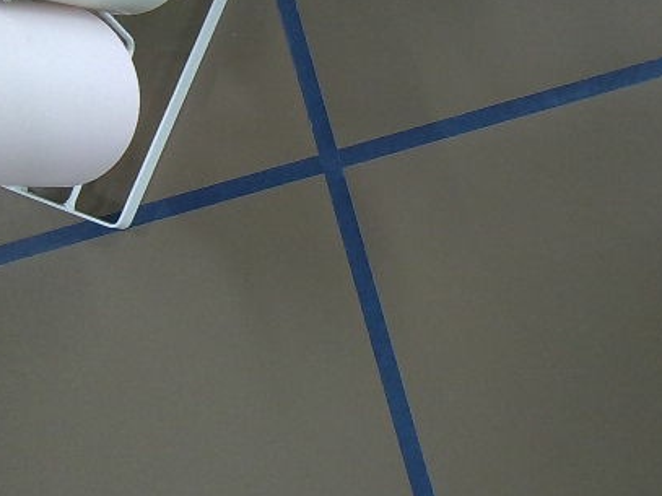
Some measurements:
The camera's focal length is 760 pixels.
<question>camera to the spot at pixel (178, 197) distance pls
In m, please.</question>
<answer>0.403 metres.</answer>
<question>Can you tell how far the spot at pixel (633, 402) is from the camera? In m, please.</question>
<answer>0.375 metres.</answer>
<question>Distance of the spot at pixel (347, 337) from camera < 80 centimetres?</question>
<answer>Yes.</answer>
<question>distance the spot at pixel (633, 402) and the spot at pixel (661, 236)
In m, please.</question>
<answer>0.085 metres.</answer>
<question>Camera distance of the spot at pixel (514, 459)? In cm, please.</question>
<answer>38.1 centimetres.</answer>
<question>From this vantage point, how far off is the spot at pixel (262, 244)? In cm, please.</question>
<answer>39.8 centimetres.</answer>
